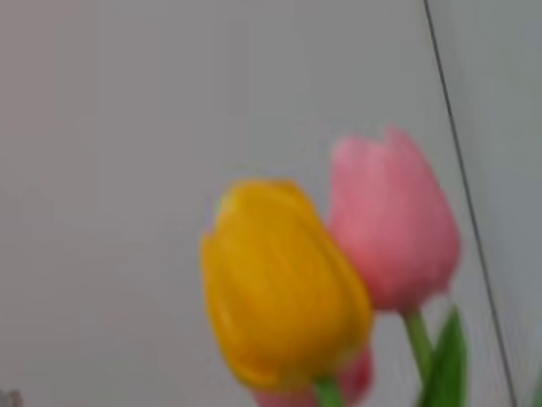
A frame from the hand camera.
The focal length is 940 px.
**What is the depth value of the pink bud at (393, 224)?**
about 0.214m

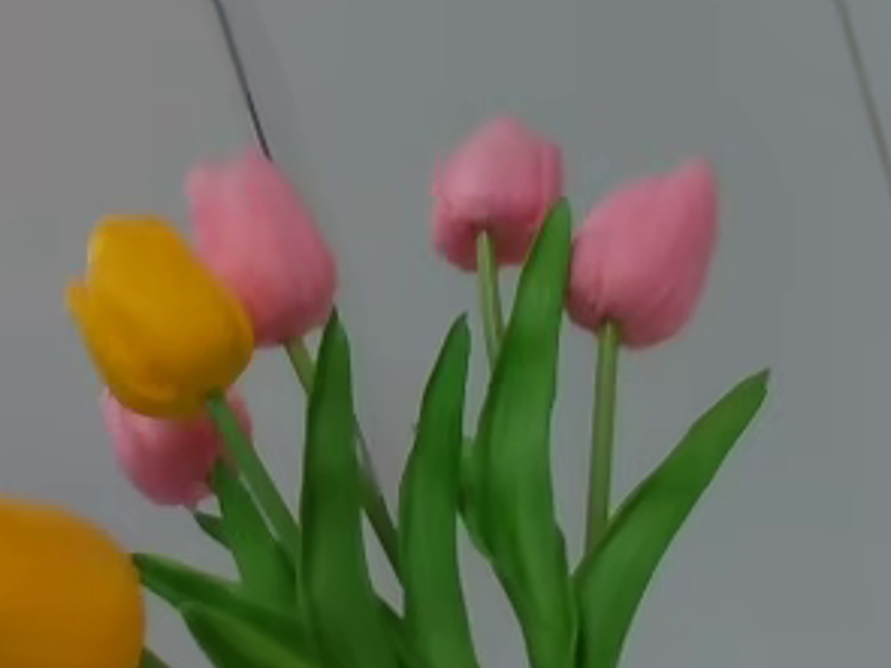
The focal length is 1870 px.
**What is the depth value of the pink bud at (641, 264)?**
about 0.412m

